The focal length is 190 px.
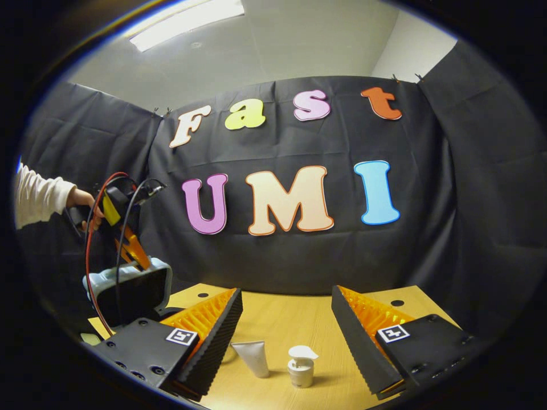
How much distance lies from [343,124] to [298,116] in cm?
23.6

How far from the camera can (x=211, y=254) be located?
2.762 ft

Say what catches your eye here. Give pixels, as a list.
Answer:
- white tube (254, 357)
- small pump bottle (301, 364)
- white sleeve (40, 196)

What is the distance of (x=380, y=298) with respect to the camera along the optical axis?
0.564 m

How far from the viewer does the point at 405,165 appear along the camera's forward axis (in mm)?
638

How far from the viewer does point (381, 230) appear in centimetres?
64.0

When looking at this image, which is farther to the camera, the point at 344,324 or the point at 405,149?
the point at 405,149

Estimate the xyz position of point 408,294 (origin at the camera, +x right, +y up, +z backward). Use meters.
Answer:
(0.559, -0.426, -0.520)

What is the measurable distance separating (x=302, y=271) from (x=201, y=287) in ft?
1.795

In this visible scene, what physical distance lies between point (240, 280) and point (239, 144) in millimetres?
768

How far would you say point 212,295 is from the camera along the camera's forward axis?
742 mm

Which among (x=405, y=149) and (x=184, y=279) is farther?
(x=184, y=279)

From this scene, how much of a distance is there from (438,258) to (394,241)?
0.280m

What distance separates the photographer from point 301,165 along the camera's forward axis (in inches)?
31.14

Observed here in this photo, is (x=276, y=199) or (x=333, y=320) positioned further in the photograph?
(x=276, y=199)

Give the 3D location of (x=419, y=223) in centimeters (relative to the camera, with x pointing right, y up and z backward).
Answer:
(61.9, -8.5, -59.1)

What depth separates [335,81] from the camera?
82.2 cm

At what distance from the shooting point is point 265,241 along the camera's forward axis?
2.549ft
